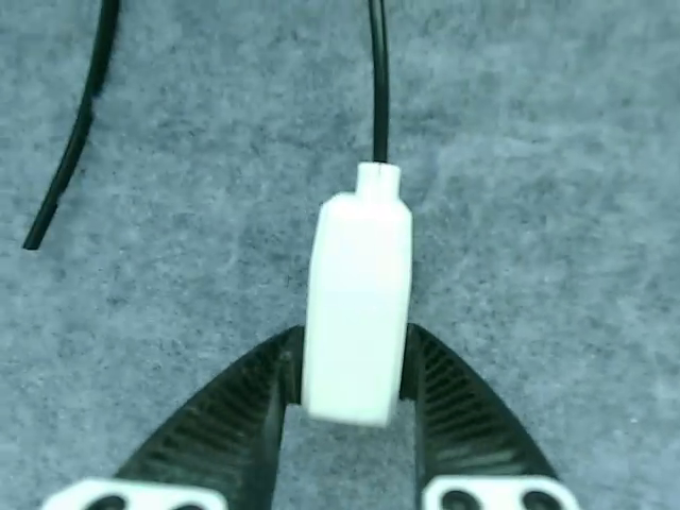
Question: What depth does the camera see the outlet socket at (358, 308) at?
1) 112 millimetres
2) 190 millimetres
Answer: 1

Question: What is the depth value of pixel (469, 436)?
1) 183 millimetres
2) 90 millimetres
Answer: 2

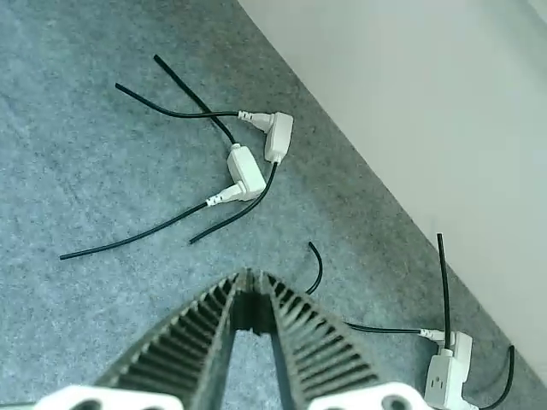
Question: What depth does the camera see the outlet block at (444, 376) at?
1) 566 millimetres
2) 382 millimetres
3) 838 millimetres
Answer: 2

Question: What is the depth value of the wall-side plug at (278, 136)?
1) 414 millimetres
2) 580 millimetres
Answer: 1

